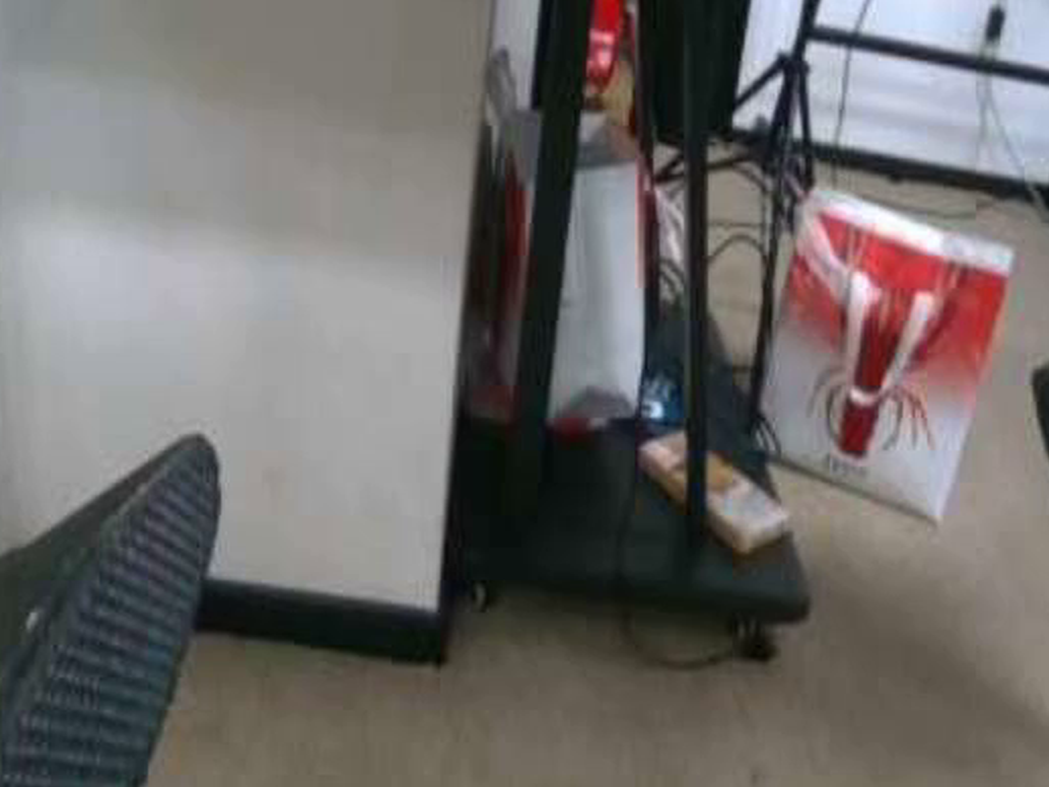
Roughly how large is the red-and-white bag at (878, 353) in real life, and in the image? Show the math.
Real size ≈ 27.6 cm
Edges: (777, 327), (979, 380)
Apparent size = √((979 − 777)² + (380 − 327)²) = 209 px
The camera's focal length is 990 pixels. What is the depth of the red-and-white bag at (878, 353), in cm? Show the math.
Distance from the camera = focal length × real size ÷ apparent size = 990 × 27.6 ÷ 209 = 130.7 cm
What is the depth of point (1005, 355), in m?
1.965
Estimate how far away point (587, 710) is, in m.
1.003
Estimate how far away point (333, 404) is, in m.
0.930
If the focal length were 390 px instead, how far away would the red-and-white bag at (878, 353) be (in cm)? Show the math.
Distance from the camera = focal length × real size ÷ apparent size = 390 × 27.6 ÷ 209 = 51.5 cm
